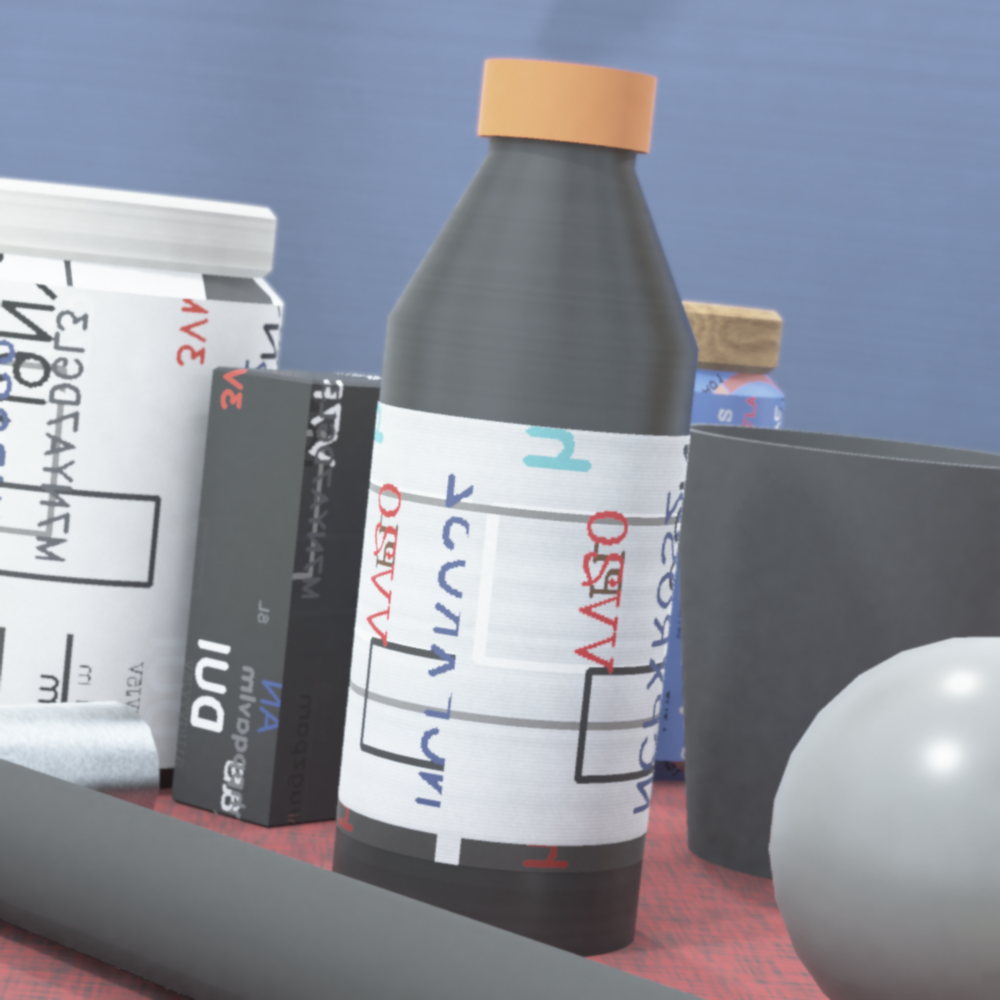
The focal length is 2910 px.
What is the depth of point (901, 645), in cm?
56.7
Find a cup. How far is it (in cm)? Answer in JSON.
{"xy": [812, 597], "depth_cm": 56.7}
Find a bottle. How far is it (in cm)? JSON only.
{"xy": [524, 530], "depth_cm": 48.6}
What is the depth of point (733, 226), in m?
1.166
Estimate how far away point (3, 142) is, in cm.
123.7
